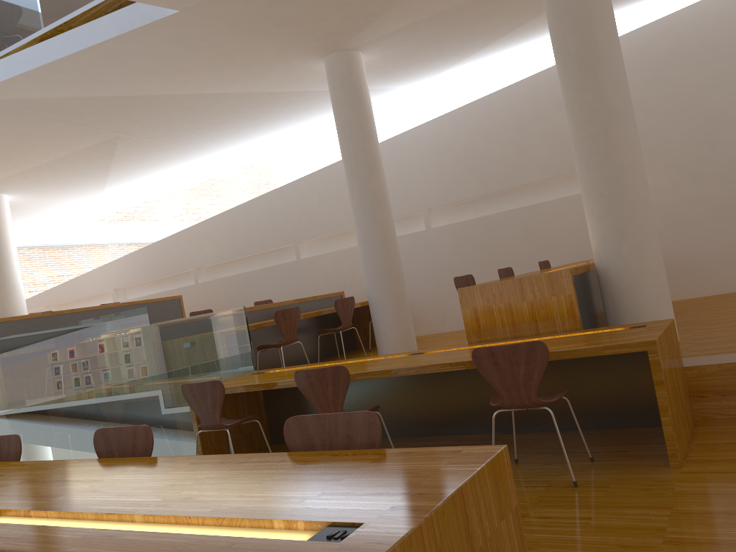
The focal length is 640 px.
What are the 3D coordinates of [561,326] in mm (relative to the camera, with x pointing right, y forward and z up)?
(1206, 3969, -316)

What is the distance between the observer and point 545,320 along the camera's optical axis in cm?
402

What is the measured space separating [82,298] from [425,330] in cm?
769

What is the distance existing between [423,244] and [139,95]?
393 centimetres

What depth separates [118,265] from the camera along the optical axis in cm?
1172

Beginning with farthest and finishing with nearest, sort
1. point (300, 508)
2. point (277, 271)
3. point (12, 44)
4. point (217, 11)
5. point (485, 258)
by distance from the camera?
1. point (277, 271)
2. point (485, 258)
3. point (12, 44)
4. point (217, 11)
5. point (300, 508)

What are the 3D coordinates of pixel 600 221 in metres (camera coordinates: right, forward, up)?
(1.54, 4.23, 0.36)

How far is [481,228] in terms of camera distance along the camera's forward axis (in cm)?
804

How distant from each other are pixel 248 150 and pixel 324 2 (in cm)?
469

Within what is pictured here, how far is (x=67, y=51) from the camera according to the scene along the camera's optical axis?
5.99m

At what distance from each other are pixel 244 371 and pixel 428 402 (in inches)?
64.0

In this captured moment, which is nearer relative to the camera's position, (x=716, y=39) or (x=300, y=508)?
(x=300, y=508)

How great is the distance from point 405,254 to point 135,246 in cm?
563

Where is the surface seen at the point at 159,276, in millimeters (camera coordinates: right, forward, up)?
(-3646, 11170, -6)

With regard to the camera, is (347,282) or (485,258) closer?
(485,258)

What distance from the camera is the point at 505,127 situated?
779cm

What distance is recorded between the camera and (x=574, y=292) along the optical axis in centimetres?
393

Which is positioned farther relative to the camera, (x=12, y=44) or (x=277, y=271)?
(x=277, y=271)

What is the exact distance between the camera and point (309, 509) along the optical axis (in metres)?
1.43

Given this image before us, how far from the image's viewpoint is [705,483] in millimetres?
2721

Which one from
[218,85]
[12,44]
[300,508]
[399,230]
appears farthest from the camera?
[399,230]

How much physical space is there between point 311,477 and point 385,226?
5.13 metres

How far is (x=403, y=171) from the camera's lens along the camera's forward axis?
855cm
